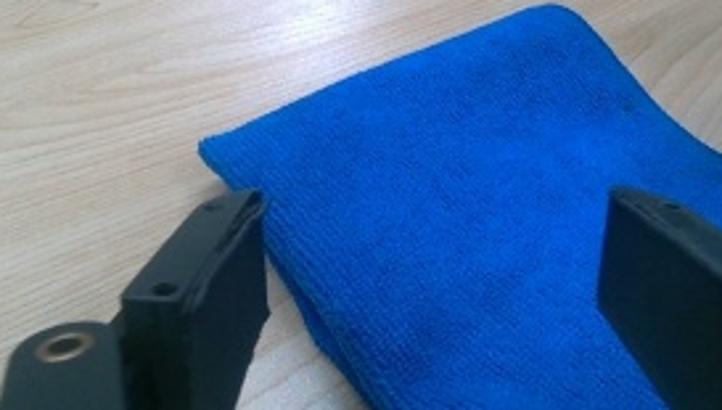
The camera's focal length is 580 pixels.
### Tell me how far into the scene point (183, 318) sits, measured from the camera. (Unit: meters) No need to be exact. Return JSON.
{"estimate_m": 0.07}

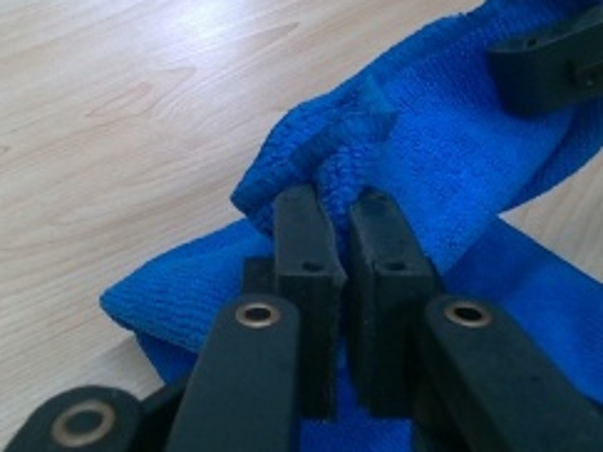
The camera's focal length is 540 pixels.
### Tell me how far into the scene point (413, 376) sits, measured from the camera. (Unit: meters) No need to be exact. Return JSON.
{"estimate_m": 0.08}

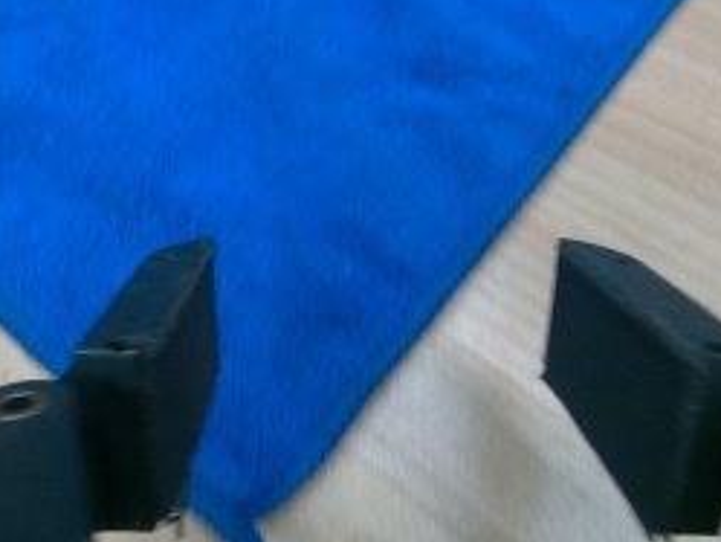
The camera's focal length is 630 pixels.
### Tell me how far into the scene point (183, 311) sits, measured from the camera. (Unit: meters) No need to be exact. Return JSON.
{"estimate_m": 0.08}

